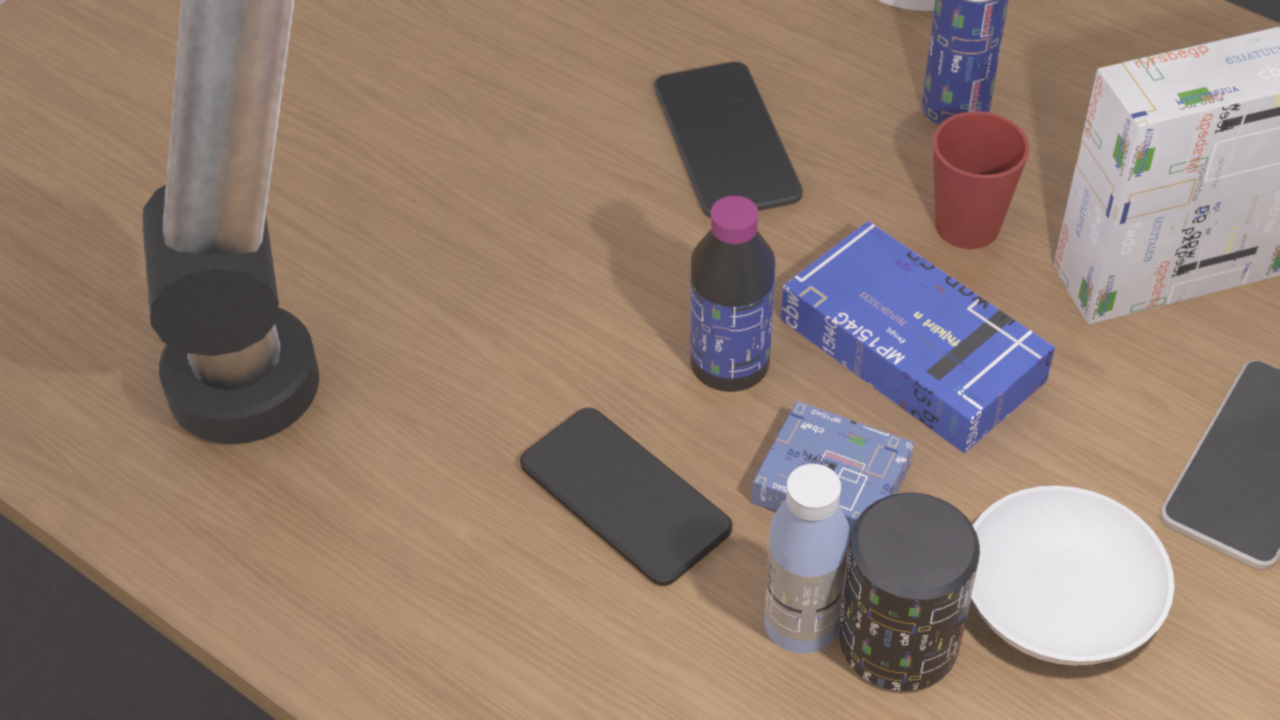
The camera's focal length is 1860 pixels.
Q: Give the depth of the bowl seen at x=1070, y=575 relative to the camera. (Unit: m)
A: 1.17 meters.
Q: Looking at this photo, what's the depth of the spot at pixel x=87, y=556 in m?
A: 1.20 meters.
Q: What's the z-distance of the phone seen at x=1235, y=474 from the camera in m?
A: 1.22 meters.
